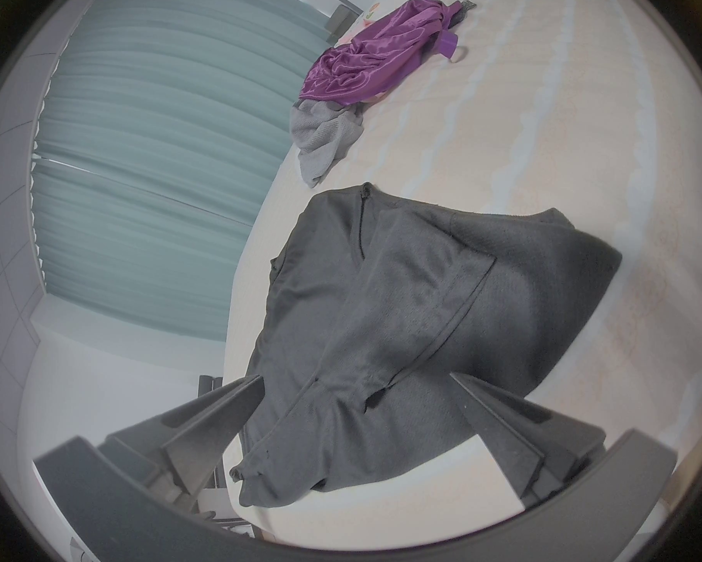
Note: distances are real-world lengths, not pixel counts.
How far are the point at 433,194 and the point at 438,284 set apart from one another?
0.255 feet

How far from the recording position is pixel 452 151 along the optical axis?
5.32 inches

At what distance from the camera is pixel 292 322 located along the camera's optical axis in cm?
27.2

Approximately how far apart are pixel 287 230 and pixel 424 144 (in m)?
0.328

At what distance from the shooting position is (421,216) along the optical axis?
137 mm

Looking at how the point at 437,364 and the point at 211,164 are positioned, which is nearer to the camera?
the point at 437,364

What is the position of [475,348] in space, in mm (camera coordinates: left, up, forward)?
(-61, -33, 85)

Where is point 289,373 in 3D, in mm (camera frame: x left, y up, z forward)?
(79, -120, 239)

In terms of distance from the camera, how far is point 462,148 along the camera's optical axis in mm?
128

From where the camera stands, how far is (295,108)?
0.959 ft

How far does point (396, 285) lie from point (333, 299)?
0.297ft

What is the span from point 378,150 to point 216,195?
157.6 cm

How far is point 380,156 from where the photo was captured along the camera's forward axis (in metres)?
0.216

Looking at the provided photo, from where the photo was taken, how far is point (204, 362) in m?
1.946

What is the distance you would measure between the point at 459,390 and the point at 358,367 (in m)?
0.079

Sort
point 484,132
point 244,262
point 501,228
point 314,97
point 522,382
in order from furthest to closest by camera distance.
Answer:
point 244,262, point 314,97, point 484,132, point 501,228, point 522,382

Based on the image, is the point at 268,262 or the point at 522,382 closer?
the point at 522,382

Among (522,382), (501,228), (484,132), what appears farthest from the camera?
(484,132)

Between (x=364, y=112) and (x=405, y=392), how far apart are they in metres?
0.416

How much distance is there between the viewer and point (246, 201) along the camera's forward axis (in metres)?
1.393

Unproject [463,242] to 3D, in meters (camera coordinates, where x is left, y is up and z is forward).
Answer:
(-0.067, 0.022, 0.107)

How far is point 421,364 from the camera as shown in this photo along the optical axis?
0.348 ft

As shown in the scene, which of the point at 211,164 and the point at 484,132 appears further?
the point at 211,164
